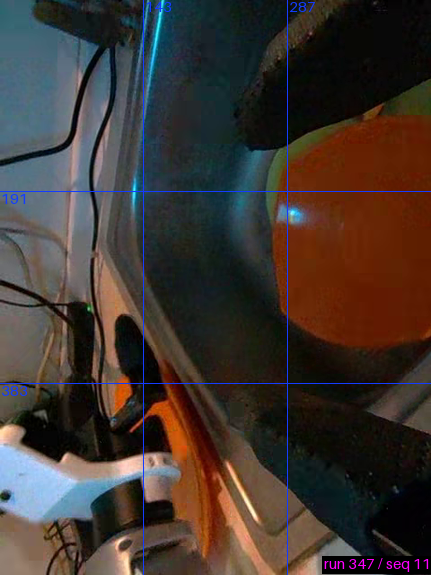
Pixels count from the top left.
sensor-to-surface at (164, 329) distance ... 389 millimeters.
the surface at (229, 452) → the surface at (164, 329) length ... 143 millimeters.
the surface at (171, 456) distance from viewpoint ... 219 millimeters.
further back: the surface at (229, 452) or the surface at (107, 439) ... The surface at (229, 452).
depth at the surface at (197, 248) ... 462 millimeters.
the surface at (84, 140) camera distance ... 453 millimeters.
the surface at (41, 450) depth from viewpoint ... 188 millimeters.
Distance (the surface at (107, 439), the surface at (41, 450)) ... 52 millimeters.
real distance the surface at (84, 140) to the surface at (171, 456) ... 396 millimeters.
